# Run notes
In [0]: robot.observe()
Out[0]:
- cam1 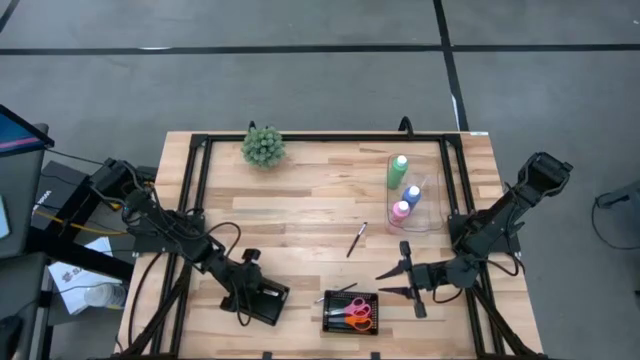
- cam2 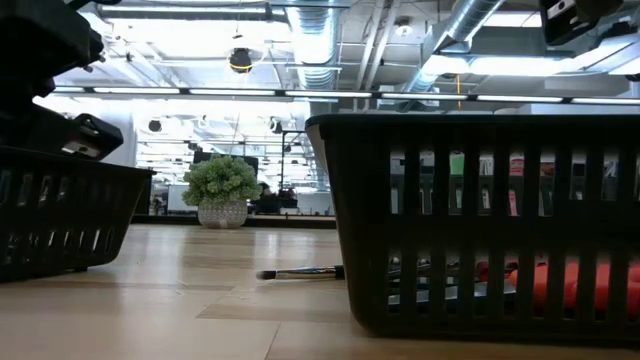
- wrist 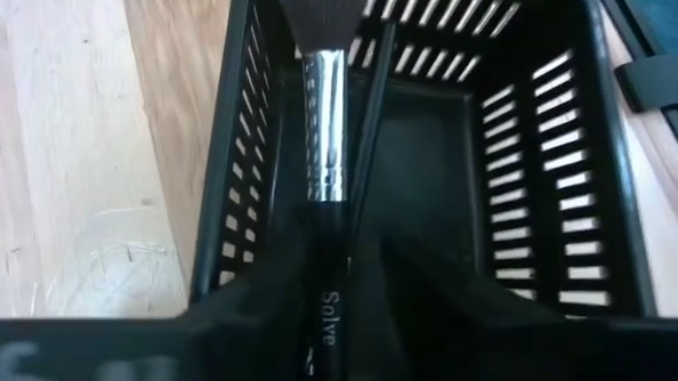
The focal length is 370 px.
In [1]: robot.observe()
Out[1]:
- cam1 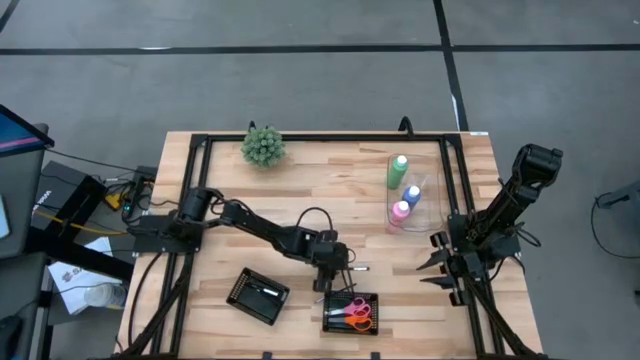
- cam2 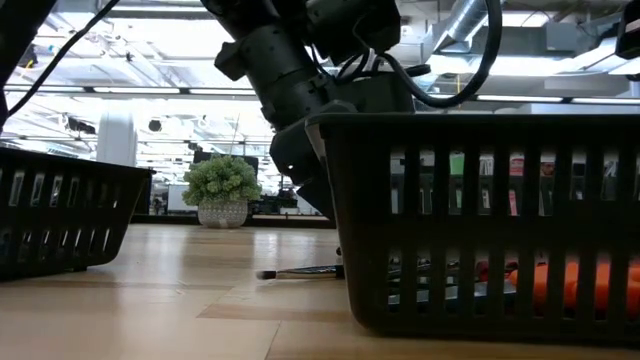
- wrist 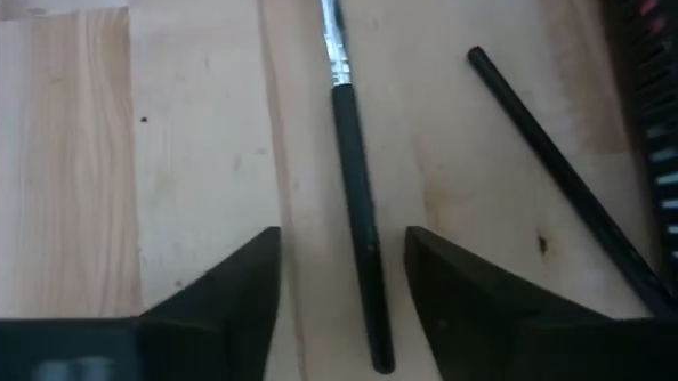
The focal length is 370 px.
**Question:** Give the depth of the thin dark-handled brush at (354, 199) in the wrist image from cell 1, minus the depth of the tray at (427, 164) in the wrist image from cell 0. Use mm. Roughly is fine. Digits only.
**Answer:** -55

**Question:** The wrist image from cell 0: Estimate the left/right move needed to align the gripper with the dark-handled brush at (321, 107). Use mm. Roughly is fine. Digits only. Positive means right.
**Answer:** -9

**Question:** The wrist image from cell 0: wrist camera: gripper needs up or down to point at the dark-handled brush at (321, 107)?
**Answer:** up

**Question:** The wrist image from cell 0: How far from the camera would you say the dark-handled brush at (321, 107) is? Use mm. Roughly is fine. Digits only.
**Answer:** 101

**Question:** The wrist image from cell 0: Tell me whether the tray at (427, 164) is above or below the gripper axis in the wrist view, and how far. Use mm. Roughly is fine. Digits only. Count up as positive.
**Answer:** 9

